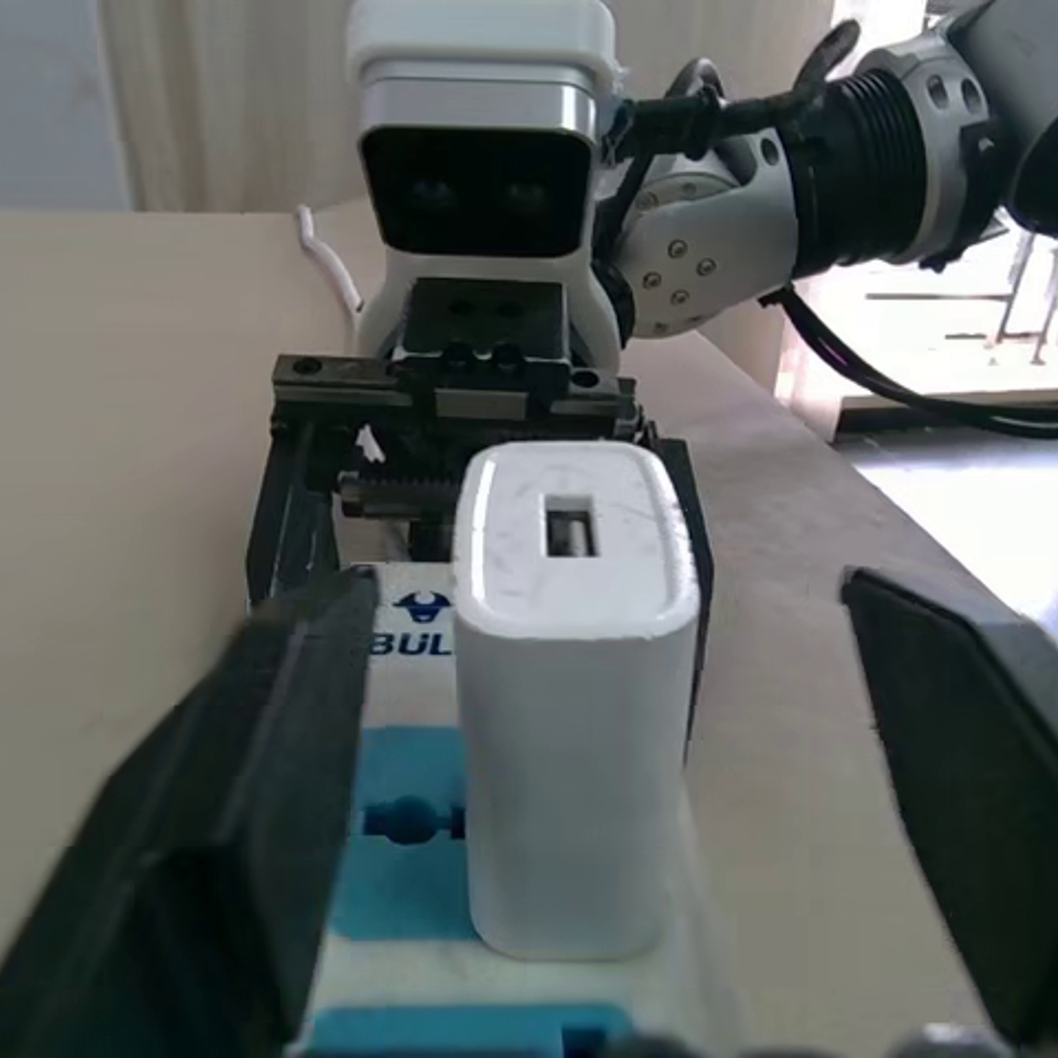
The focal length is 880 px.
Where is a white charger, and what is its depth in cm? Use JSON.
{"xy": [576, 695], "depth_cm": 9.1}
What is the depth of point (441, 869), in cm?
11.6
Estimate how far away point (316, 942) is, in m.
0.080
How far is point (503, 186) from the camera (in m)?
0.158
